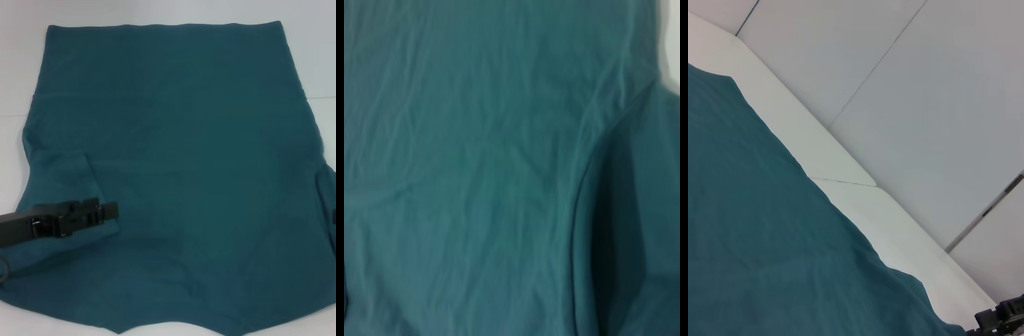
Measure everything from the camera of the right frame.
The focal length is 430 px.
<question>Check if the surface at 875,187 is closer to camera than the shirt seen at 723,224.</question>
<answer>nope</answer>
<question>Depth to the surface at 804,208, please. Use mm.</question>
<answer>The surface at 804,208 sits about 541 millimeters away.</answer>
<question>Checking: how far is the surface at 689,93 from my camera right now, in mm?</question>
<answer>Estimated at 584 millimeters.</answer>
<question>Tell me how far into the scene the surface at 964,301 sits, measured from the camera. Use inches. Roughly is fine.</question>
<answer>Around 27 inches.</answer>
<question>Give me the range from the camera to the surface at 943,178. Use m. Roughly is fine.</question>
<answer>Looks like 0.84 meters.</answer>
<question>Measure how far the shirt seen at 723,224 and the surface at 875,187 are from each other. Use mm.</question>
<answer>It comes to 493 millimeters.</answer>
